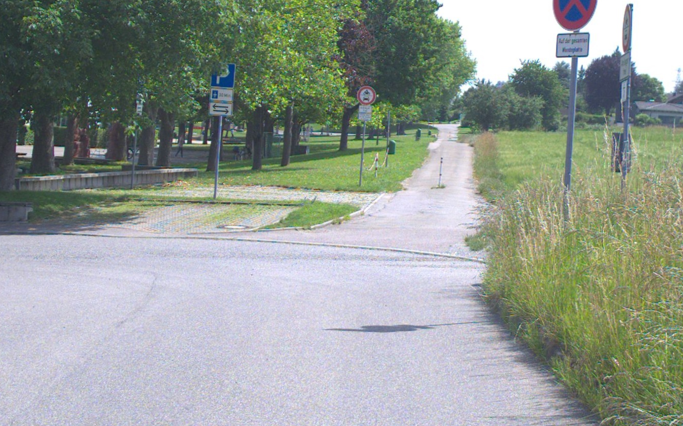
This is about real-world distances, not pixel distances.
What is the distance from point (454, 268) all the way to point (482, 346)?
33.1 ft

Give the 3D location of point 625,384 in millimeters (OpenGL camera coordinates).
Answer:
(1501, -898, -9248)

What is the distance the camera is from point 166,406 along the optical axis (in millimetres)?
10748

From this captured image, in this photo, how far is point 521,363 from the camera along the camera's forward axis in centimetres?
1279

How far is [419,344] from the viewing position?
1412cm

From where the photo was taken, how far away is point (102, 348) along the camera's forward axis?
45.7ft

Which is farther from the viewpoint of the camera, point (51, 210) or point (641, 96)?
point (51, 210)

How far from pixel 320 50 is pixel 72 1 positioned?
27.0 meters

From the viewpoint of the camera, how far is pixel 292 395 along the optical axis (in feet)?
36.5

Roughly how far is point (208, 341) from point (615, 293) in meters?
3.91

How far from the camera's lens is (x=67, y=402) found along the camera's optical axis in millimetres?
10920

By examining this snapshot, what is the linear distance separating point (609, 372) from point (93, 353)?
4.65m

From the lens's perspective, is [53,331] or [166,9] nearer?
[53,331]

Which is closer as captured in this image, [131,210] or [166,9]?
[166,9]

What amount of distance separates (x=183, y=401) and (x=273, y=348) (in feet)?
9.45

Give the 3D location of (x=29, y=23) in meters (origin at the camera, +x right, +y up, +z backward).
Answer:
(-6.58, 3.98, -36.93)

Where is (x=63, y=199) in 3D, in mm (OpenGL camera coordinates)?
(-6346, 304, -40078)

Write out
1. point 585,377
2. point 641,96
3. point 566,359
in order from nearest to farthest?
1. point 585,377
2. point 566,359
3. point 641,96

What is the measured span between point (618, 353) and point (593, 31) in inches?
257

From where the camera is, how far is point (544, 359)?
13028mm

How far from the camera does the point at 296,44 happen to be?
195 ft

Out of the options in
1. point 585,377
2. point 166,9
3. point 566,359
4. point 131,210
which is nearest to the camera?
point 585,377

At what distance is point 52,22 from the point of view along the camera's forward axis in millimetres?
34777
